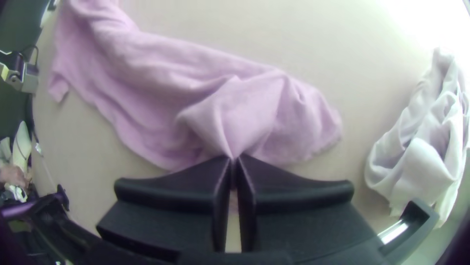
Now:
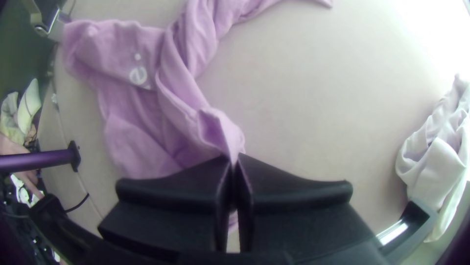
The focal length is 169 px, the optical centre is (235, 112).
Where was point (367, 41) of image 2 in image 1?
[305, 38]
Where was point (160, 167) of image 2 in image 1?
hidden
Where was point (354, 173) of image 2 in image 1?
hidden
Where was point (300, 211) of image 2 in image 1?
on the gripper
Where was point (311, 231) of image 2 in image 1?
on the gripper
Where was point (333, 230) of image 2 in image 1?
on the gripper
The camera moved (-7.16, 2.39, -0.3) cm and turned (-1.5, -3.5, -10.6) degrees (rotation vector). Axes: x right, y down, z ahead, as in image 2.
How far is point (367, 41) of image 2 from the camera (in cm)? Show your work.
In image 1: (305, 38)
Lens distortion: too large to triangulate
Depth by eye: about 15.1 cm
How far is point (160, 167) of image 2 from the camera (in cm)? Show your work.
In image 1: hidden, so can't triangulate
Depth by eye: about 15.4 cm
